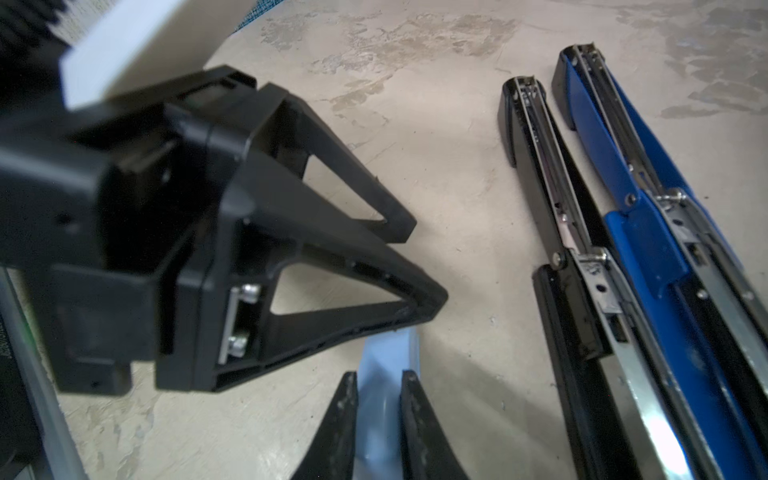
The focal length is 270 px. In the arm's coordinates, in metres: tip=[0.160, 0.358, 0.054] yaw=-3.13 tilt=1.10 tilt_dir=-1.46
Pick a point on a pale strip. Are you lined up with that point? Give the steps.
Pale strip: pixel (387, 361)
Spot straight below the gripper: (376, 390)
Error right in the picture ≈ 0.002 m
Error up in the picture ≈ 0.011 m
Picture right, in the arm's axes = (cos(yaw), sin(yaw)) = (cos(-3.13), sin(-3.13)) = (-1.000, -0.012)
Picture up, in the arm's axes = (-sin(yaw), cos(yaw)) = (0.012, -1.000)
Move = error right × picture right + error up × picture up = 0.002 × (-1.000, -0.012) + 0.011 × (0.012, -1.000) = (-0.002, -0.011) m
New position = tip + move = (0.160, 0.358) + (-0.002, -0.011) = (0.158, 0.347) m
Distance to move = √((-0.002)² + (-0.011)²) = 0.011 m
Lined up (within 0.02 m)? 0.011 < 0.02, so yes
